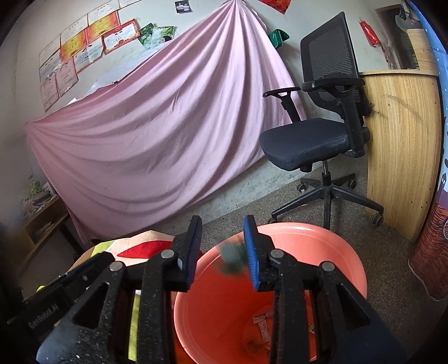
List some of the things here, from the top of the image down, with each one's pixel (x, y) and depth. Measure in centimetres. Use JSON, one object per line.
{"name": "dark green object", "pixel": [277, 37], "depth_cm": 81.7}
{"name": "black office chair", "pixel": [332, 81], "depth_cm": 34.5}
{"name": "pink curtain", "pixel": [139, 150], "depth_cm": 95.5}

